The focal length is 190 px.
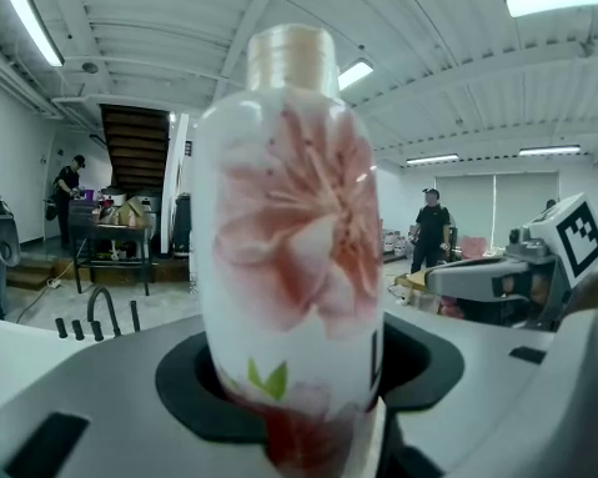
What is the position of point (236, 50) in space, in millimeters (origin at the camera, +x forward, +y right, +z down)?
(1282, -659, -1820)

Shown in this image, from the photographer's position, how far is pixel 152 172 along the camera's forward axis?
3391 mm

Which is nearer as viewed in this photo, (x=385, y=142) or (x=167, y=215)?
(x=167, y=215)

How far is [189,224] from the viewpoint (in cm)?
281.9

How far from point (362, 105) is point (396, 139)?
162.7 cm

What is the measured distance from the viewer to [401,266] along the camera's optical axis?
14.700 feet

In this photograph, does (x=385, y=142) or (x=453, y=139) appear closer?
(x=453, y=139)

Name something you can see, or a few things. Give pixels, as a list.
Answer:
- bottle (289, 262)

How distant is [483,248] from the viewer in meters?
3.73

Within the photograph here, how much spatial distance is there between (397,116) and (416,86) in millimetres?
980

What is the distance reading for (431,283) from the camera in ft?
0.62

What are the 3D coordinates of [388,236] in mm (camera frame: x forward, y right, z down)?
(5419, 2760, -40)

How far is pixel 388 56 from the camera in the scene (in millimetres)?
1305

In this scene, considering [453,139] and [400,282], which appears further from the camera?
[453,139]

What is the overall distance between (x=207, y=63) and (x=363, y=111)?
88.57 inches

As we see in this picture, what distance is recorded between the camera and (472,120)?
6.603ft

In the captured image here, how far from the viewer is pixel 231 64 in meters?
1.48

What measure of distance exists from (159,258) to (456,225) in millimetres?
7126
